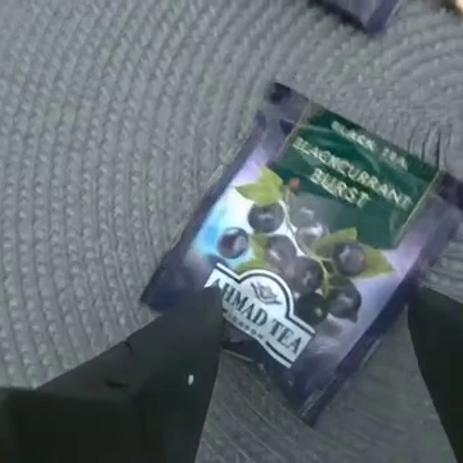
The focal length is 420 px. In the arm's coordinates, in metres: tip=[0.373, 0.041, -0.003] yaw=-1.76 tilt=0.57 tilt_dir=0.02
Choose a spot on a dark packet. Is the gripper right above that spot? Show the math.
Dark packet: pixel (328, 216)
Where the gripper would land: (320, 304)
Error right in the picture ≈ 0.003 m
Error up in the picture ≈ 0.023 m
Picture right, in the arm's axes = (cos(yaw), sin(yaw)) = (cos(-1.76), sin(-1.76)) = (-0.188, -0.982)
Picture up, in the arm's axes = (-sin(yaw), cos(yaw)) = (0.982, -0.188)
Move = error right × picture right + error up × picture up = 0.003 × (-0.188, -0.982) + 0.023 × (0.982, -0.188) = (0.022, -0.007) m
Goal = tip + move = (0.373, 0.041) + (0.022, -0.007) = (0.395, 0.034) m
Length of the move = √(0.022² + (-0.007)²) = 0.023 m
Lined up (within 0.02 m)? 0.023 ≥ 0.02, so no
